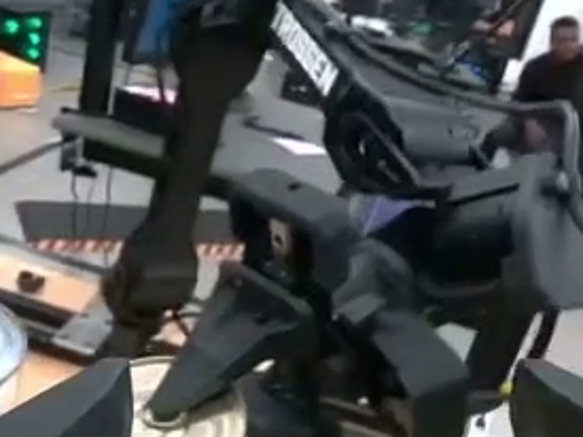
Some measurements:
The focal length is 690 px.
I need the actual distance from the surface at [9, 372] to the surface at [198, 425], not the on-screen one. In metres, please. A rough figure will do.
0.09 m.
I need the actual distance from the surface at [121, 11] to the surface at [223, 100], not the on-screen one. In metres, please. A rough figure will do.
0.56 m.
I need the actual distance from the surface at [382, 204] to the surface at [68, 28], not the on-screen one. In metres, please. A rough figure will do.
4.38 m.
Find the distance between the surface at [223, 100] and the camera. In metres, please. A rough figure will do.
0.59 m.
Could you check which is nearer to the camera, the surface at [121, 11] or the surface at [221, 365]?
The surface at [221, 365].
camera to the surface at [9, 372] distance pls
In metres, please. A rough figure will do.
0.24 m.
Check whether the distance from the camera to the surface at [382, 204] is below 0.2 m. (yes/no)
No.
